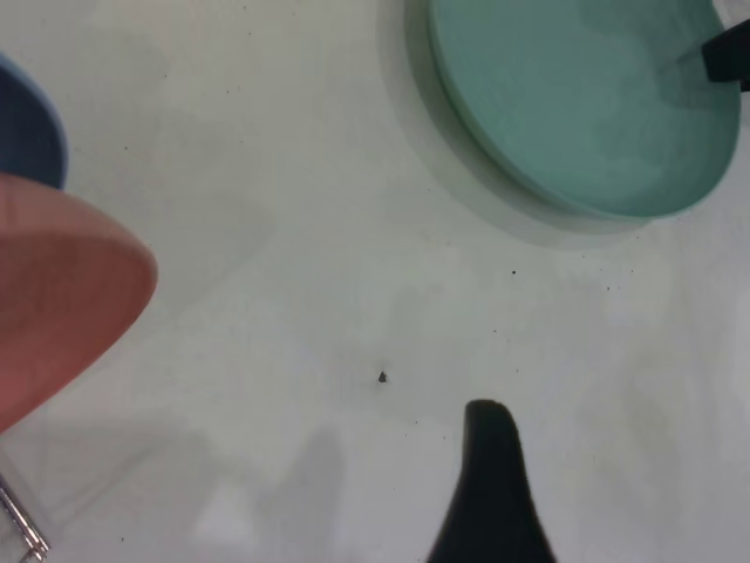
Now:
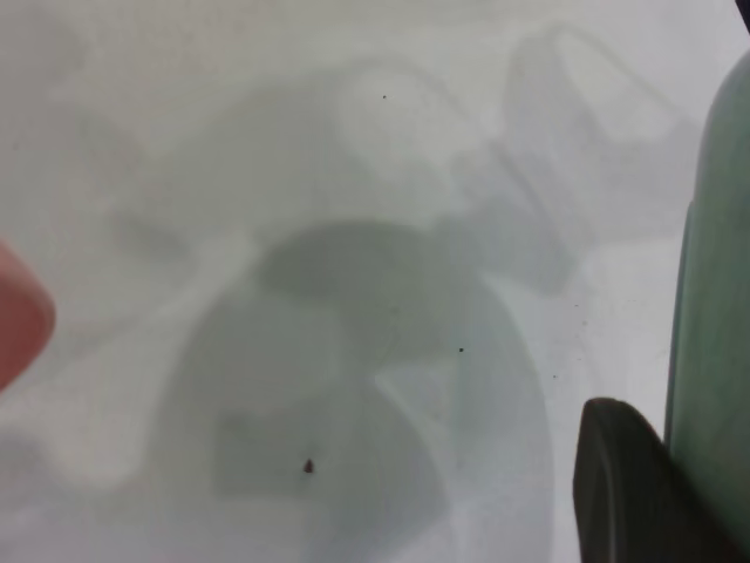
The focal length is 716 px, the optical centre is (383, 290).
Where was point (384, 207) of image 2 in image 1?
[432, 161]
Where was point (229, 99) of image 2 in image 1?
[288, 89]
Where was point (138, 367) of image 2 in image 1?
[242, 316]
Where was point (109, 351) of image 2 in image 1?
[218, 305]
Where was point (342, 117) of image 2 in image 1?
[387, 88]
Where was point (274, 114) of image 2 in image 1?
[328, 95]
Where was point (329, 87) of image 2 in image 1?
[373, 63]
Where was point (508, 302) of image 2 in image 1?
[557, 230]
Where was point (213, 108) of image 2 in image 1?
[276, 99]
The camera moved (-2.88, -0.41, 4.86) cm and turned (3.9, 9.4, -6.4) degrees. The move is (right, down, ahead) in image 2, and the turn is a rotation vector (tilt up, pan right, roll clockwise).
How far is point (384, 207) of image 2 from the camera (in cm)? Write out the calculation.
Match in image 1: (432, 161)
Lens distortion: small
Without the rotation = (432, 161) rotated by (-3.9, -9.4, 6.4) degrees = (326, 210)
Parallax in x = 326 − 384 = -58 px
Pixels from centre = 326 − 383 = -57 px
Depth = (focal length × move right − pixels from centre × move ahead) / parallax = (716 × (-2.88) − (-57) × 4.86) / (-58) = (-2062.08 − (-277.02)) / (-58) = -1785.06 / (-58) = 30.8 cm
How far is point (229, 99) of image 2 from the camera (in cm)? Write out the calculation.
Match in image 1: (288, 89)
Lens distortion: small
Without the rotation = (288, 89) rotated by (-3.9, -9.4, 6.4) degrees = (189, 119)
Parallax in x = 189 − 229 = -40 px
Pixels from centre = 189 − 383 = -194 px
Depth = (focal length × move right − pixels from centre × move ahead) / parallax = (716 × (-2.88) − (-194) × 4.86) / (-40) = (-2062.08 − (-942.84)) / (-40) = -1119.24 / (-40) = 28.0 cm
